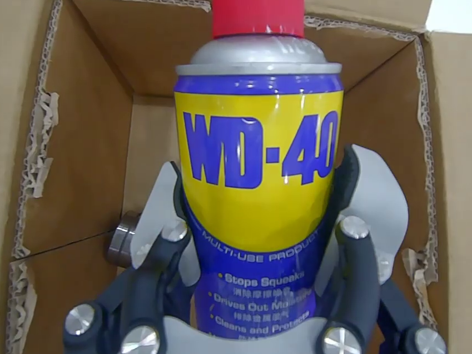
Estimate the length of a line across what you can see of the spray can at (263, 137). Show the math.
Physical size ≈ 5.6 cm
Edge pixels: (179, 144), (337, 132)
Size in pixels = √((337 − 179)² + (144 − 132)²) = 158 px
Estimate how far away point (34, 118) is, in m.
0.13
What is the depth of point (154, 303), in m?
0.07
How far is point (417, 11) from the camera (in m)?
0.17
